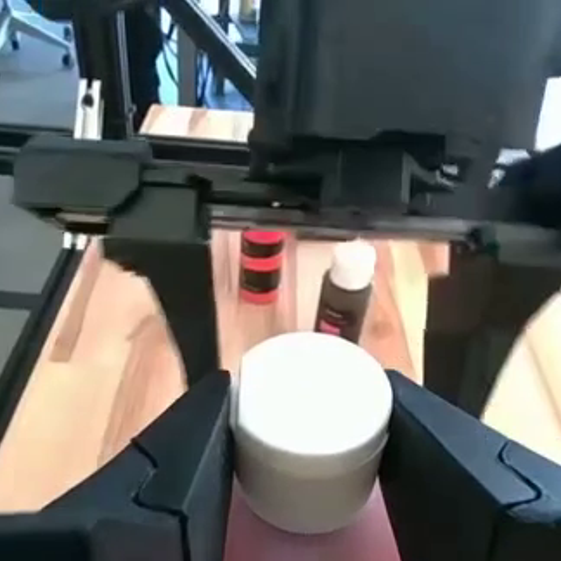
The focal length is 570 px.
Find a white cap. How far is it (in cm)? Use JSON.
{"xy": [354, 253], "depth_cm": 35.9}
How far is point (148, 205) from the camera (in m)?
0.147
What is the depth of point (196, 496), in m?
0.066
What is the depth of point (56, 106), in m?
2.488
